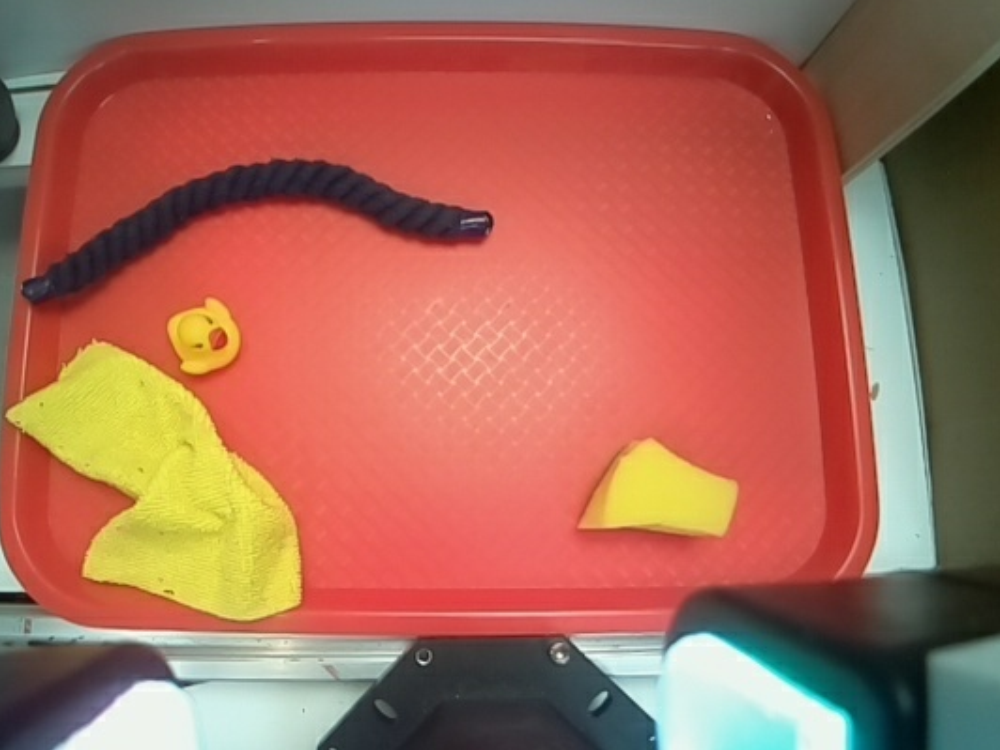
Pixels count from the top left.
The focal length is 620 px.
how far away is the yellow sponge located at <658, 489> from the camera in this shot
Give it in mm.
Roughly 286 mm from the viewpoint.
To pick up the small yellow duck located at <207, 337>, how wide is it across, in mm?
Probably around 32 mm.
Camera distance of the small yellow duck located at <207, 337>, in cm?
About 29.8 cm.
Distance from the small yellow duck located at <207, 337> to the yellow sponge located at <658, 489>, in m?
~0.226 m
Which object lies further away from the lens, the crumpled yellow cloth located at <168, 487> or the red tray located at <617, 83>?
The red tray is farther.
